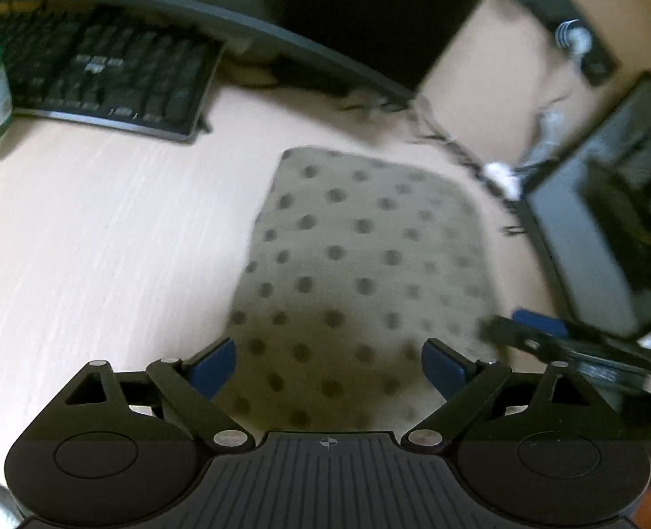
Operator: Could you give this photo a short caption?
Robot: Spotted grey cloth on a pale desk
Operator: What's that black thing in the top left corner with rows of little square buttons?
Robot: It's a computer keyboard.
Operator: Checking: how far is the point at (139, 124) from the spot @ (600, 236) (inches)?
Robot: about 22.8 in
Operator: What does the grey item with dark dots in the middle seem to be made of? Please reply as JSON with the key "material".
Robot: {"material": "fabric"}
